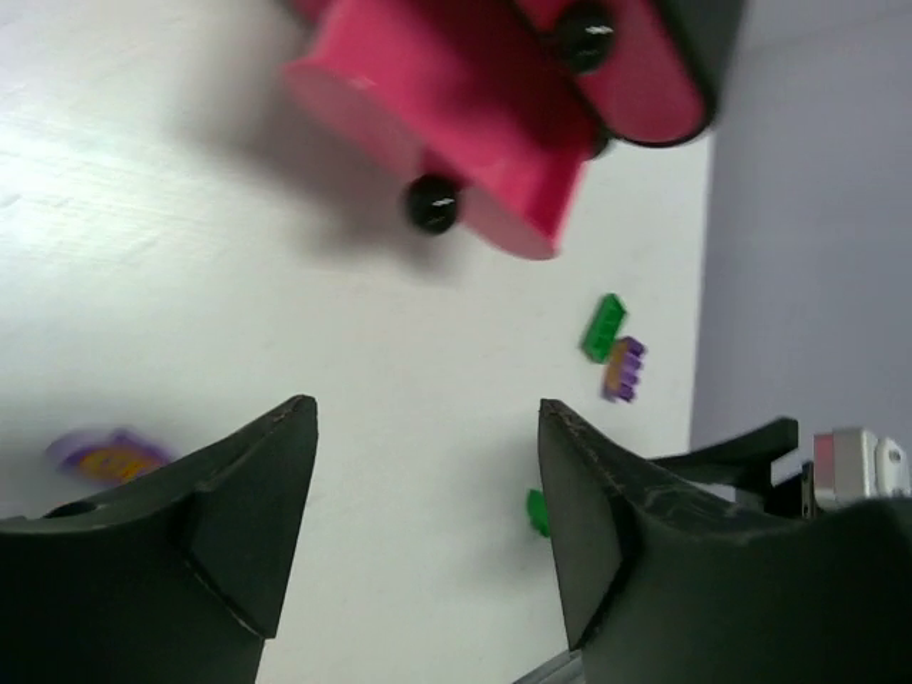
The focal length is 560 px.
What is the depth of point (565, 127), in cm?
33.6
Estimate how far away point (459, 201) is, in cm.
28.0
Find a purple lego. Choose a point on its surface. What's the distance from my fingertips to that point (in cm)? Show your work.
Where the fingertips would meet: at (425, 410), depth ≈ 14.9 cm
Purple lego: at (622, 368), depth ≈ 55.5 cm
Ahead = object depth - fingertip depth = 55.5 - 14.9 = 40.6 cm
Right of the fingertips ≈ 18.1 cm
Down from the fingertips ≈ 0.4 cm
Total distance = √(ahead² + right² + down²) = √(40.6² + 18.1² + 0.4²) = 44.5 cm
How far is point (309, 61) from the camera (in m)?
0.219
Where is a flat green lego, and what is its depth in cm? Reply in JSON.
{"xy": [604, 328], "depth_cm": 54.2}
